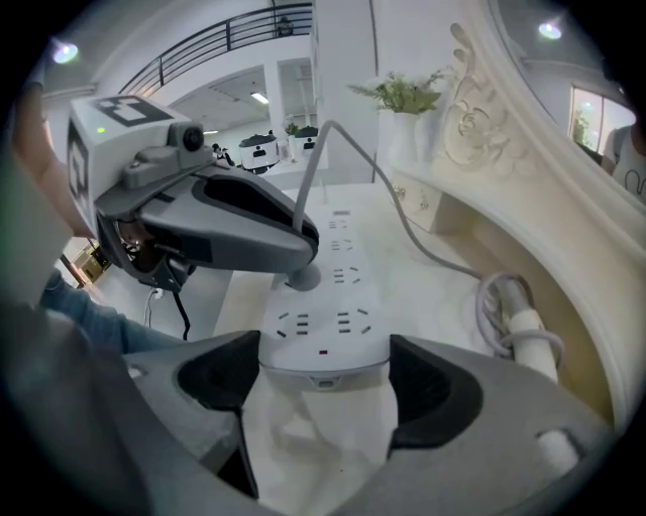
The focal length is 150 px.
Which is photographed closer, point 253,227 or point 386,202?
point 253,227

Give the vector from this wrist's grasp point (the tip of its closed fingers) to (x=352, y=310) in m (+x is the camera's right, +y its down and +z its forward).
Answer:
(0.029, -0.013, 0.001)

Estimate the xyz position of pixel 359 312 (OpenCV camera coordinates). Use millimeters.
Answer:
(27, 41, 106)

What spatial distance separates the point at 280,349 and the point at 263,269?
56mm

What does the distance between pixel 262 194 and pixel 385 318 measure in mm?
142

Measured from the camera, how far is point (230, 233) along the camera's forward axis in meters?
0.087

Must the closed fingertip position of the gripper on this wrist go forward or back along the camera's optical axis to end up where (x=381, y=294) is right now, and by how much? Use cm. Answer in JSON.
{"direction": "forward", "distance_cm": 4.4}

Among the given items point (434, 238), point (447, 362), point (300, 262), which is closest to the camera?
point (447, 362)

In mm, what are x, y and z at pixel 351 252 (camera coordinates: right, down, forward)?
(30, -5, 156)

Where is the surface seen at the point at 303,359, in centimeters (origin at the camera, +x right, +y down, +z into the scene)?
(-1.2, 6.4, 8.4)

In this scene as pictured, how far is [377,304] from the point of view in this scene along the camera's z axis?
0.360 feet

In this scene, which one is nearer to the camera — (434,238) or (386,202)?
(434,238)

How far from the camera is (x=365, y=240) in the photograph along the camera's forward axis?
0.222 metres

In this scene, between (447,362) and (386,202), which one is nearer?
(447,362)

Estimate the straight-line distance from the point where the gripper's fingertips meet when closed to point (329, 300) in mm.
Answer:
24

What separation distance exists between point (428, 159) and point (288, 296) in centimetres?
46.9

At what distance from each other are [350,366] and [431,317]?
10.0cm

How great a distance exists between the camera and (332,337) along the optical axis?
94 mm

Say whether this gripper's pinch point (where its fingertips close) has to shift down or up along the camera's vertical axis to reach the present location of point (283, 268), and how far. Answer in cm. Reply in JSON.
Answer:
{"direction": "up", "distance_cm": 4.5}

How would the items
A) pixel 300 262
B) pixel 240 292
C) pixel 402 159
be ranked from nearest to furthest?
pixel 300 262 → pixel 240 292 → pixel 402 159

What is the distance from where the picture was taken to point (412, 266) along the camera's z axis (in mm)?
176

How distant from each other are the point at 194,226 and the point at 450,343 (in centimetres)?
22.0

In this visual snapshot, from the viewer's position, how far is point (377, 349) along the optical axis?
0.085 metres

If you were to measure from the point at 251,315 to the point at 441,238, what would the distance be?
29.5cm

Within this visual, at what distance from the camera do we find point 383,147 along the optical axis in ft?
2.011

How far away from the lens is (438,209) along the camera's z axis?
19.5cm

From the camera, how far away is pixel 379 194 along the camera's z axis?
1.211 feet
